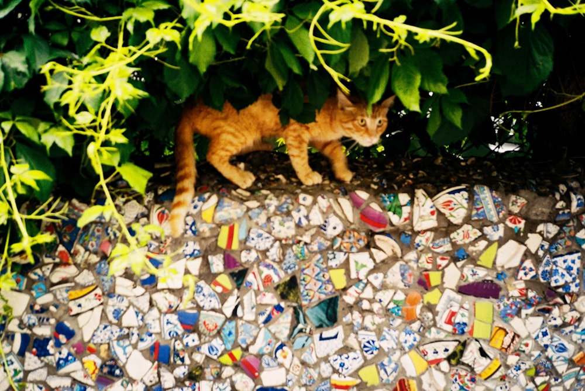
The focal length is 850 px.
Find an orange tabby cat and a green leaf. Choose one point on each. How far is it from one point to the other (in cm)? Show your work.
Orange tabby cat: pixel (263, 127), depth ≈ 146.4 cm
Green leaf: pixel (524, 59), depth ≈ 125.7 cm
Gap across the image ≈ 40.3 cm
Depth gap = 146.4 - 125.7 = 20.7 cm
Distance = √(gap across the image² + depth gap²) = √(40.3² + 20.7²) = 45.3 cm
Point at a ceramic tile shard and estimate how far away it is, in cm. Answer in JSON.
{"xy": [453, 203], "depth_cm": 144.5}
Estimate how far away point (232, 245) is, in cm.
141.6
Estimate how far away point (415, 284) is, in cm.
144.2
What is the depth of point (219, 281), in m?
1.413
